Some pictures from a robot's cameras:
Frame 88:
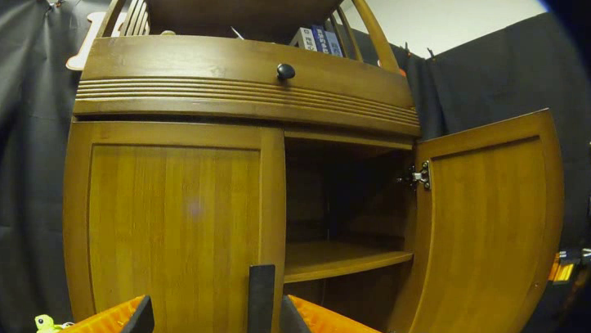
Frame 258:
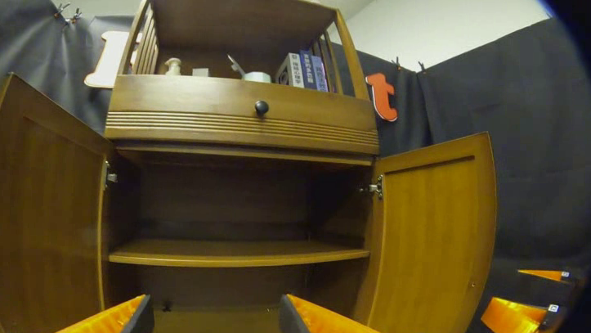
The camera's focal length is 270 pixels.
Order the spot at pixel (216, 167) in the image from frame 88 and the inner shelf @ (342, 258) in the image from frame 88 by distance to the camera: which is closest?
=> The spot at pixel (216, 167) in the image from frame 88.
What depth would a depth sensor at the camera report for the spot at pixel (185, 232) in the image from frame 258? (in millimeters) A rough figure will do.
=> 154 mm.
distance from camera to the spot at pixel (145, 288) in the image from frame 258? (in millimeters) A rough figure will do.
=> 138 mm.
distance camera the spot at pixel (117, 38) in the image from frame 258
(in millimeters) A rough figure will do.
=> 147 mm.
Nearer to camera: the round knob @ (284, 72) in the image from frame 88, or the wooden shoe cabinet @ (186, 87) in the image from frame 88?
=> The wooden shoe cabinet.
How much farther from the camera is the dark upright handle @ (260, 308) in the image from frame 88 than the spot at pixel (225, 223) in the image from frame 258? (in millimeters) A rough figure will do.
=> 89 mm.
